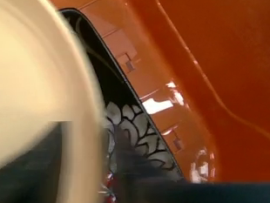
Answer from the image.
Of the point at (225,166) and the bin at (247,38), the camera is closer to the bin at (247,38).
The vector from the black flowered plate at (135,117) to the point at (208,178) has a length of 8.0 cm.
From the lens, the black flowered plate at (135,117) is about 26.3 cm away.
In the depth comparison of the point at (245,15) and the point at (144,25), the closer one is the point at (245,15).
